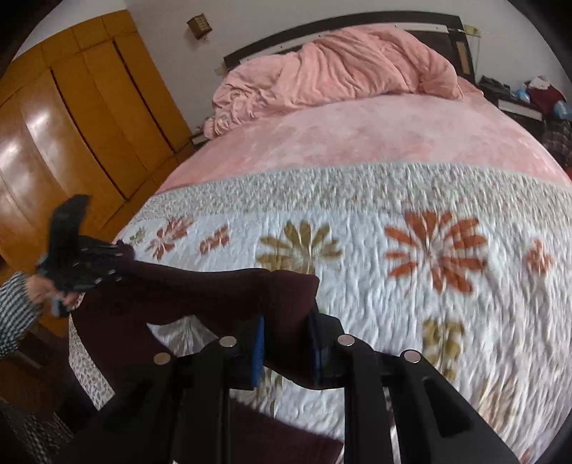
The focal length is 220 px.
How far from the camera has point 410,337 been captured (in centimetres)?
20.2

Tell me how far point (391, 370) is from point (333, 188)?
0.408 m

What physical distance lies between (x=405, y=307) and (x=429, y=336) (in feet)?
0.162

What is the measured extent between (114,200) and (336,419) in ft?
6.930

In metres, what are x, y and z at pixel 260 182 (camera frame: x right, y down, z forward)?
(-0.067, -0.159, 0.553)

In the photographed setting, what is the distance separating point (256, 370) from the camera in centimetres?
6.8

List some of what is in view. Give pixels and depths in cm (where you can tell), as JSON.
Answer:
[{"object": "dark headboard", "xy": [321, 25]}, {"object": "pink bedsheet", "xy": [357, 142], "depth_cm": 55.0}]

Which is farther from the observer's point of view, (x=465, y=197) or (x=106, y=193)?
(x=106, y=193)

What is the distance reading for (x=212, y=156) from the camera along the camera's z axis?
3.044 feet

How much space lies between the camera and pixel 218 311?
0.503 feet

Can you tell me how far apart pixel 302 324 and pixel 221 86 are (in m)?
1.491

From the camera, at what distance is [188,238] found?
49.5 centimetres

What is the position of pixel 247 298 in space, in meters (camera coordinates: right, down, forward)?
(-0.026, 0.037, 0.144)

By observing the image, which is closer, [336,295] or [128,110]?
[336,295]

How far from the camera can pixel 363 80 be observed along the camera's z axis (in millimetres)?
825

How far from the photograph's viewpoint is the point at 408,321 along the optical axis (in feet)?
0.706

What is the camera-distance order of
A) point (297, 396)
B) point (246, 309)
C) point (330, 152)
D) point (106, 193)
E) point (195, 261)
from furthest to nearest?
point (106, 193)
point (330, 152)
point (195, 261)
point (297, 396)
point (246, 309)

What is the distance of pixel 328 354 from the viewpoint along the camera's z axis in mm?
73
